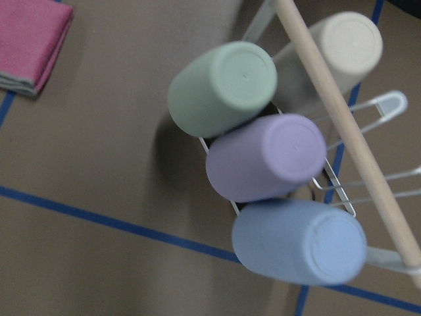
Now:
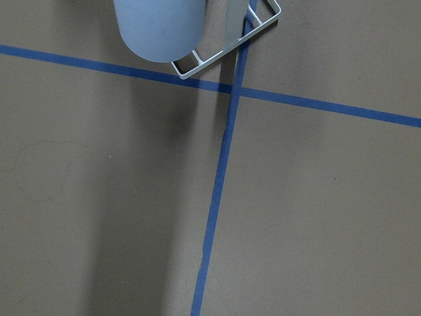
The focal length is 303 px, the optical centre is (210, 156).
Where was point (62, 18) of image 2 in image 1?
[152, 189]
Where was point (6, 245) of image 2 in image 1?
out of view
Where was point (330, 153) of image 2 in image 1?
out of view
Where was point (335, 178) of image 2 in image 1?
out of view
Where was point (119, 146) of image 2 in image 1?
out of view
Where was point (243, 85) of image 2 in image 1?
hidden
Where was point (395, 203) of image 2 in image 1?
out of view
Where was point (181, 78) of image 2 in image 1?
hidden
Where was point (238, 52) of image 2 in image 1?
hidden
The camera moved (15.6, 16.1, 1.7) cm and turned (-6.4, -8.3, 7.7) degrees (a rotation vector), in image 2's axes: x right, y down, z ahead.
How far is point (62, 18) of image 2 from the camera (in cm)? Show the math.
In image 1: (152, 189)
Lens distortion: small
With the camera's turn undone = (152, 189) rotated by (6.4, 8.3, -7.7) degrees = (199, 159)
Disparity in y = 159 - 18 = 141 px
Pixels from centre = 159 - 156 = 3 px
Depth = (focal length · move down - pixels from centre · move ahead) / disparity = (303 · 16.1 - 3 · 1.7) / 141 = (4878.3 - 5.1) / 141 = 4873.2 / 141 = 34.6 cm
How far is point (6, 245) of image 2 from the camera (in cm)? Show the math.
In image 1: out of view, so can't triangulate
Estimated depth ≈ 33.8 cm
